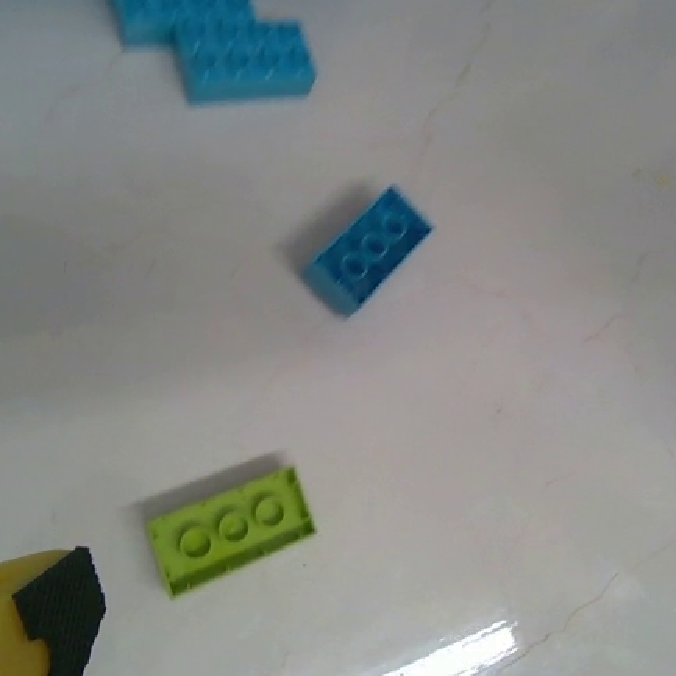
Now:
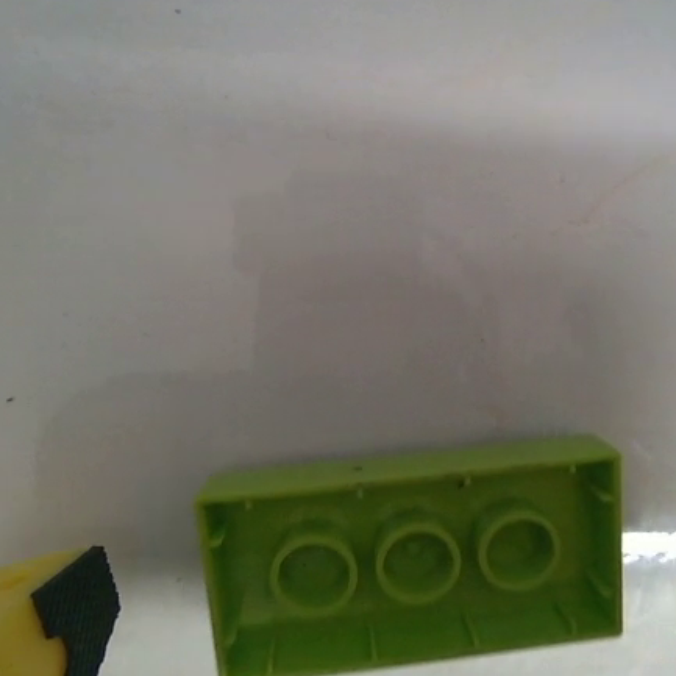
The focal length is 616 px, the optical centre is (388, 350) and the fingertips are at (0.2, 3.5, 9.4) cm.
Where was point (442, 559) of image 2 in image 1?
[244, 524]
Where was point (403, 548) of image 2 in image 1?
[227, 524]
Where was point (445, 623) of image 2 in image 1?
[252, 550]
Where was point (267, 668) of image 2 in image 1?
[188, 586]
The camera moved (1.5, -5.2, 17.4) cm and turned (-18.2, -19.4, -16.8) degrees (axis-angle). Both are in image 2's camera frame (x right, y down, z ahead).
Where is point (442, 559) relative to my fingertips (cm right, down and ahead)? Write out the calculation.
Same point in image 1: (244, 524)
Lens distortion: small
With the camera's turn undone = (244, 524) rotated by (18.2, 19.4, 16.8) degrees = (442, 307)
Parallax in y = 307 − 559 = -252 px
Pixels from centre = 307 − 350 = -43 px
Depth = (focal length × move down − pixels from centre × move ahead) / parallax = (616 × (-5.2) − (-43) × 17.4) / (-252) = (-3203.2 − (-748.2)) / (-252) = -2455 / (-252) = 9.7 cm
Right of the camera = (x − centre x) × depth / focal length = (442 − 388) × 9.7 / 616 = 0.9 cm
Down from the camera = (y − centre y) × depth / focal length = (559 − 350) × 9.7 / 616 = 3.3 cm
From the fingertips = (right, down, depth) − fingertips = (0.9, 3.3, 9.7) − (0.2, 3.5, 9.4) = (0.7, -0.2, 0.3) cm
Between the fingers? yes
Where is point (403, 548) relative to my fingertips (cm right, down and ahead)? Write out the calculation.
Same point in image 1: (227, 524)
Lens distortion: small
With the camera's turn undone = (227, 524) rotated by (18.2, 19.4, 16.8) degrees = (427, 302)
Parallax in y = 302 − 548 = -246 px
Pixels from centre = 302 − 350 = -48 px
Depth = (focal length × move down − pixels from centre × move ahead) / parallax = (616 × (-5.2) − (-48) × 17.4) / (-246) = (-3203.2 − (-835.2)) / (-246) = -2368 / (-246) = 9.6 cm
Right of the camera = (x − centre x) × depth / focal length = (403 − 388) × 9.6 / 616 = 0.2 cm
Down from the camera = (y − centre y) × depth / focal length = (548 − 350) × 9.6 / 616 = 3.1 cm
From the fingertips = (right, down, depth) − fingertips = (0.2, 3.1, 9.6) − (0.2, 3.5, 9.4) = (0.0, -0.4, 0.2) cm
Between the fingers? yes
